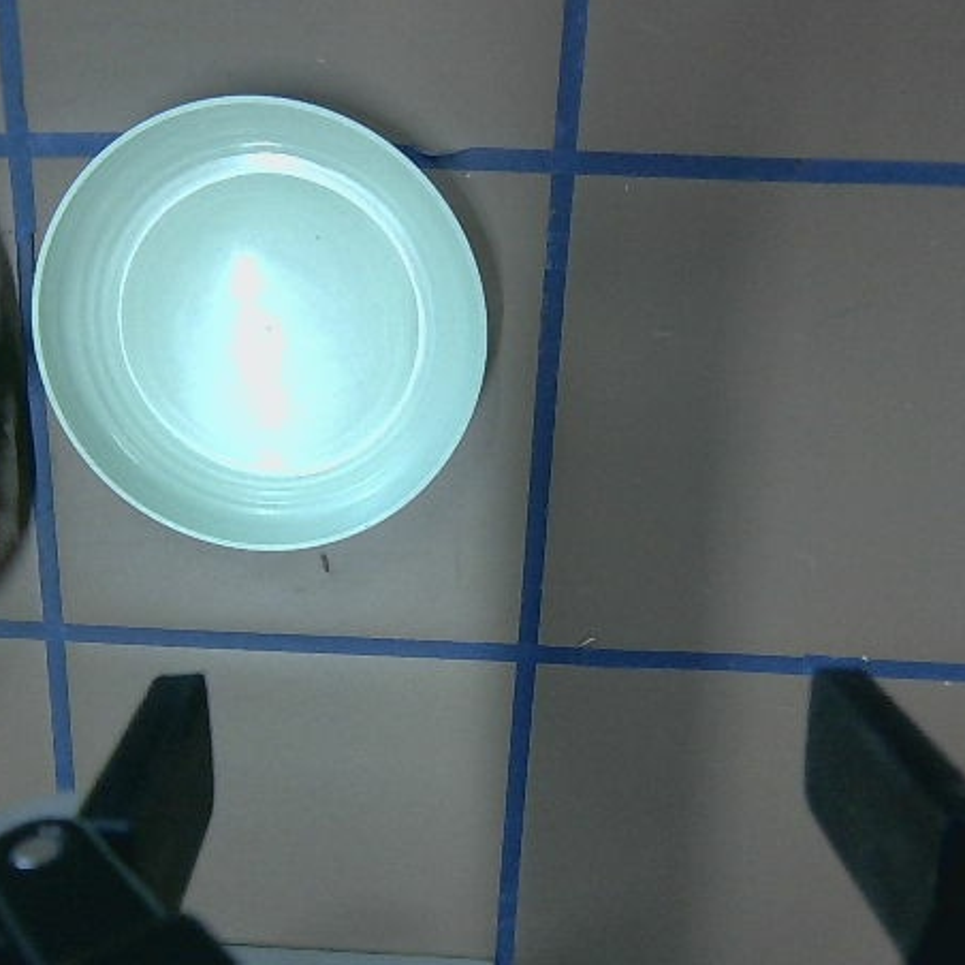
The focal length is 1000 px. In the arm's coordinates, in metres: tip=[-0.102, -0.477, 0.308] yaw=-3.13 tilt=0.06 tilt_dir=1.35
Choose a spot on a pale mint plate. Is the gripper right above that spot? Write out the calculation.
Pale mint plate: pixel (259, 297)
Where the gripper would land: (485, 365)
Error right in the picture ≈ -0.100 m
Error up in the picture ≈ 0.029 m
Picture right, in the arm's axes = (cos(yaw), sin(yaw)) = (cos(-3.13), sin(-3.13)) = (-1.000, -0.012)
Picture up, in the arm's axes = (-sin(yaw), cos(yaw)) = (0.012, -1.000)
Move = error right × picture right + error up × picture up = -0.100 × (-1.000, -0.012) + 0.029 × (0.012, -1.000) = (0.100, -0.028) m
Target = tip + move = (-0.102, -0.477) + (0.100, -0.028) = (-0.002, -0.505) m
Distance to move = √(0.100² + (-0.028)²) = 0.104 m
Lined up (within 0.02 m)? 0.104 ≥ 0.02, so no
